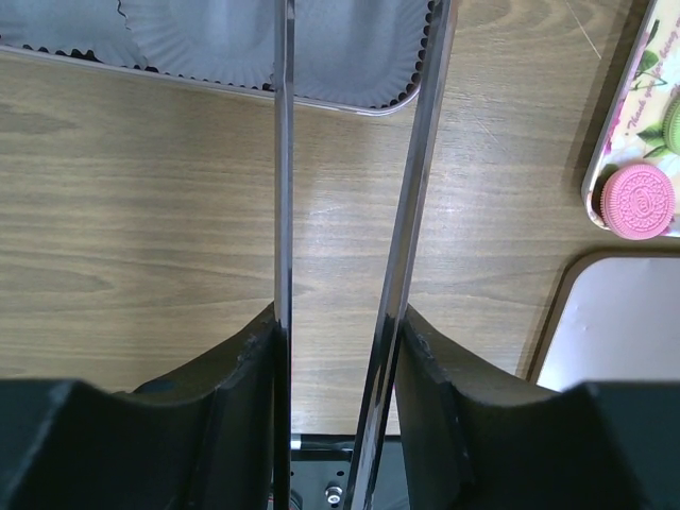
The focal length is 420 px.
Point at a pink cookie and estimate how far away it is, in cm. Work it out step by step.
Position in the image: (638, 199)
Endpoints: (637, 157), (637, 239)
Span in pixels = 239 − 157 = 82 px
Real span ≈ 4.9 cm
Depth = focal length × real span / span in pixels = 420 × 4.9 / 82 = 25.1 cm
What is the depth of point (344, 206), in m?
0.245
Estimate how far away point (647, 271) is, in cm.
28.3
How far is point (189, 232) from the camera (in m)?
0.242
